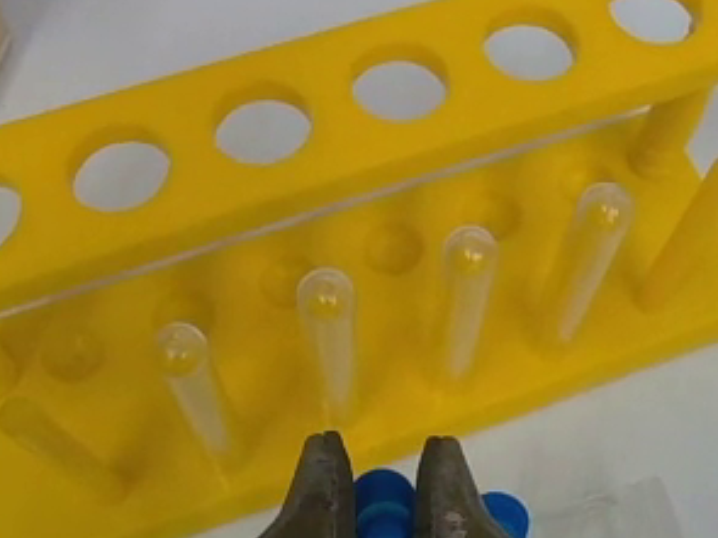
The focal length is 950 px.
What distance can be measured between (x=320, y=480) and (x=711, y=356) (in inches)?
7.61

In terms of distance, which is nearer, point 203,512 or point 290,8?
point 203,512

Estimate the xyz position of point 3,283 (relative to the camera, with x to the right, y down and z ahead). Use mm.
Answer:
(-70, 3, 192)

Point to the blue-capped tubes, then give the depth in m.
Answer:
(385, 512), 0.135 m

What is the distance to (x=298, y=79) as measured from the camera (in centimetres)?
21.4

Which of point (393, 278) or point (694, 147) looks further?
point (694, 147)

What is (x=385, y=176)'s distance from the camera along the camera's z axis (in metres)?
0.207

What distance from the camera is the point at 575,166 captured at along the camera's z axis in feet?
0.962

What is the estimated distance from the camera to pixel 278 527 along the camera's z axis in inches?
4.11

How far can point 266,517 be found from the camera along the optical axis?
0.259 meters

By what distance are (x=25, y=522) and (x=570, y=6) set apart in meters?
0.188

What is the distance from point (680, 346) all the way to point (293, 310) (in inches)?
4.46

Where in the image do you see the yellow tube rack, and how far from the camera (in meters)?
(317,144), 0.206 meters

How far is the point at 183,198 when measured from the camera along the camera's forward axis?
201 mm

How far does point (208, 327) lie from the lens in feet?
0.890

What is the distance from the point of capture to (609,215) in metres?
0.202

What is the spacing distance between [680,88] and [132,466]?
168 millimetres

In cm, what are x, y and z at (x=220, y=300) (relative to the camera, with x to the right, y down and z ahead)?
(-3.9, 0.9, 27.5)

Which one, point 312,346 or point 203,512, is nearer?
point 312,346
